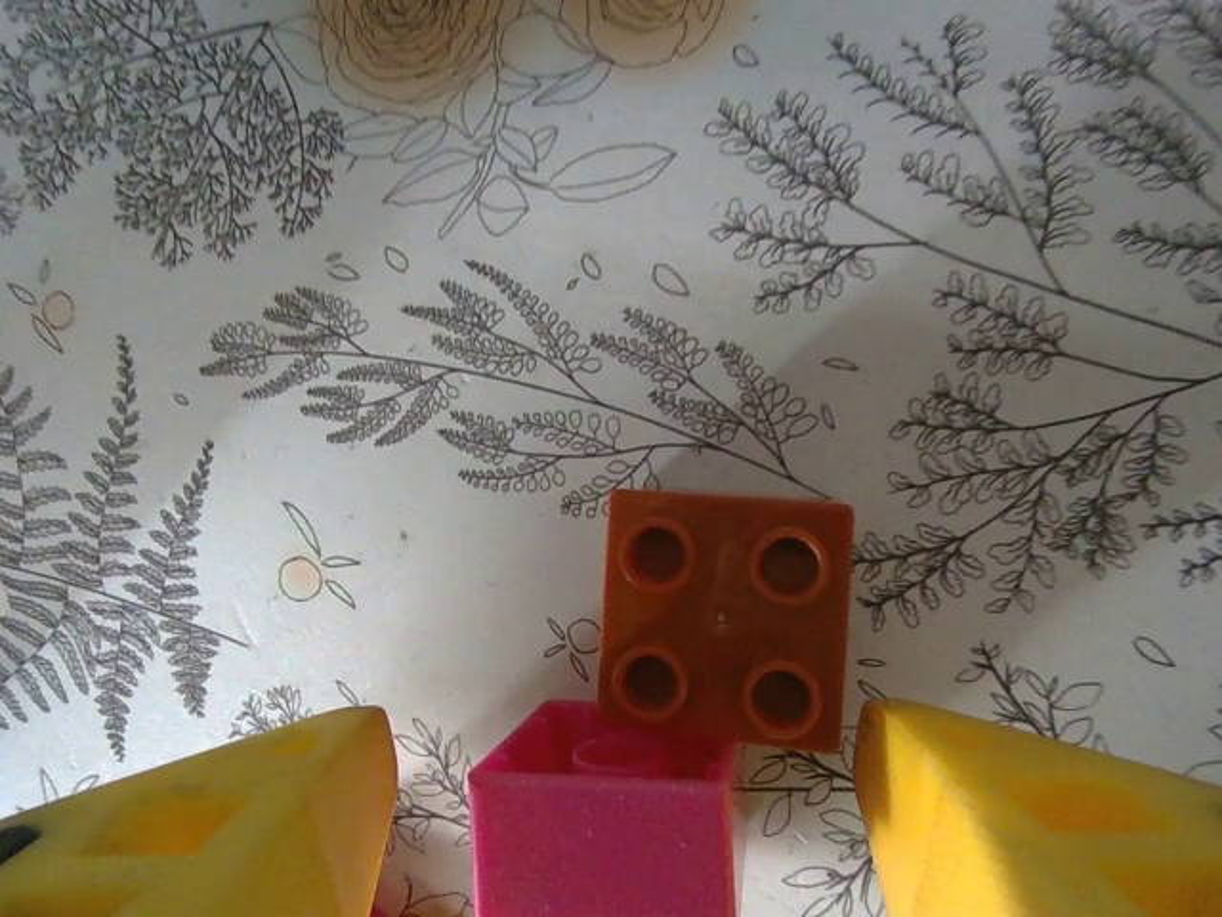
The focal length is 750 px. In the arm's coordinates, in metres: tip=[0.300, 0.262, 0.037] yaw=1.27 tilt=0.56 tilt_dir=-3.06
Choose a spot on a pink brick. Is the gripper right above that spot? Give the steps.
Pink brick: pixel (608, 814)
Where the gripper would land: (626, 742)
Gap right in the image ≈ 0.000 m
Gap up in the image ≈ -0.006 m
Image right, in the arm's axes = (cos(yaw), sin(yaw)) = (cos(1.27), sin(1.27)) = (0.296, 0.955)
Image up, in the arm's axes = (-sin(yaw), cos(yaw)) = (-0.955, 0.296)
Move = gap right × image right + gap up × image up = 0.000 × (0.296, 0.955) + (-0.006) × (-0.955, 0.296) = (0.006, -0.002) m
New position = tip + move = (0.300, 0.262) + (0.006, -0.002) = (0.306, 0.260) m
Distance to move = √(0.006² + (-0.002)²) = 0.006 m
Lined up (within 0.02 m)? 0.006 < 0.02, so yes
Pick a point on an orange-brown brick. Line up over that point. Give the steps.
Orange-brown brick: pixel (728, 616)
Where the gripper would land: (626, 742)
Gap right in the image ≈ 0.013 m
Gap up in the image ≈ 0.016 m
Image right, in the arm's axes = (cos(yaw), sin(yaw)) = (cos(1.27), sin(1.27)) = (0.296, 0.955)
Image up, in the arm's axes = (-sin(yaw), cos(yaw)) = (-0.955, 0.296)
Move = gap right × image right + gap up × image up = 0.013 × (0.296, 0.955) + 0.016 × (-0.955, 0.296) = (-0.011, 0.017) m
New position = tip + move = (0.300, 0.262) + (-0.011, 0.017) = (0.289, 0.279) m
Distance to move = √((-0.011)² + 0.017²) = 0.02025 m
Lined up to begin with (within 0.02 m)? 0.02025 ≥ 0.02, so no
